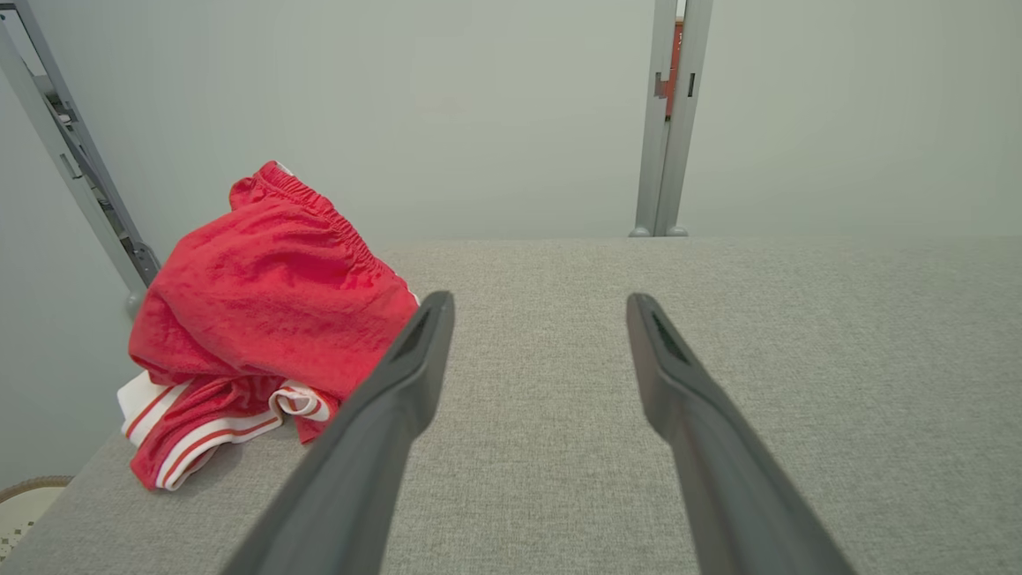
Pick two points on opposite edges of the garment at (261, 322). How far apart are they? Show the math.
True size ≈ 19.6 cm
Edge pixels: (136, 474), (346, 220)
Apparent size = √((346 - 136)² + (474 - 220)²) = 330 px
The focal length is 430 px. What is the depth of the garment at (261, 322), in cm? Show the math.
Depth = focal length · true size / apparent size = 430 · 19.6 / 330 = 25.5 cm
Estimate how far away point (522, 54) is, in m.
0.648
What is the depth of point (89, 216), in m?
0.580
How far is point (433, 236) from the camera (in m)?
0.809
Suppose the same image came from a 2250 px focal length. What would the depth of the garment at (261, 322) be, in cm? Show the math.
Depth = focal length · true size / apparent size = 2250 · 19.6 / 330 = 133.6 cm
